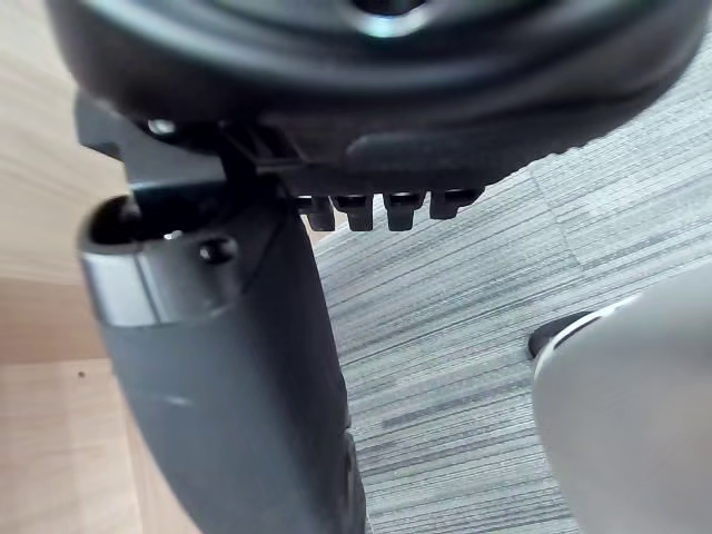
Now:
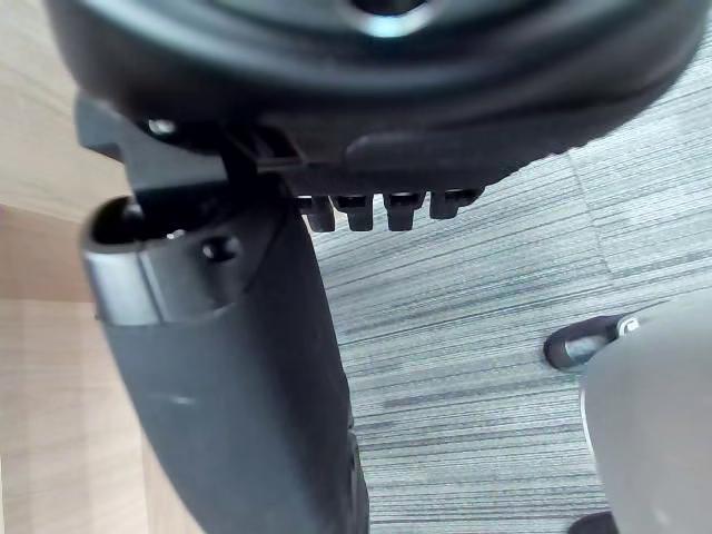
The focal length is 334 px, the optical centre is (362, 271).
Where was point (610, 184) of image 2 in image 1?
[565, 181]
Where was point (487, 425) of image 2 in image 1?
[487, 431]
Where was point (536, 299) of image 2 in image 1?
[515, 299]
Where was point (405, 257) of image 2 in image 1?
[385, 274]
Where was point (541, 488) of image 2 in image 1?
[549, 488]
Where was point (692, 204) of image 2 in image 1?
[645, 190]
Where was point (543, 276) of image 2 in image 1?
[518, 276]
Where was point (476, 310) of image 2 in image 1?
[460, 318]
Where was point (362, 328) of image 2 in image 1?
[351, 350]
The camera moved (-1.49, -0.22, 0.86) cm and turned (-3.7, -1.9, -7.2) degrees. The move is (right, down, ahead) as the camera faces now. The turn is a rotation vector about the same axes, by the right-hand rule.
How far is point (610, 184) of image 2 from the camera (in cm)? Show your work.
Match in image 1: (565, 181)
Lens distortion: small
Corrected for the turn = (565, 181) rotated by (3.7, 1.9, 7.2) degrees = (596, 183)
Parallax in x = 596 - 610 = -14 px
Pixels from centre = 596 - 362 = 234 px
Depth = (focal length * move right - pixels from centre * move ahead) / parallax = (334 * (-1.49) - 234 * 0.86) / (-14) = (-497.66 - 201.24) / (-14) = -698.9 / (-14) = 49.9 cm
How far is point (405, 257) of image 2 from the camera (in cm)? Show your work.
Match in image 1: (385, 274)
Lens distortion: small
Corrected for the turn = (385, 274) rotated by (3.7, 1.9, 7.2) degrees = (397, 256)
Parallax in x = 397 - 405 = -8 px, too small to triangulate
Depth by eye ≈ 61.0 cm
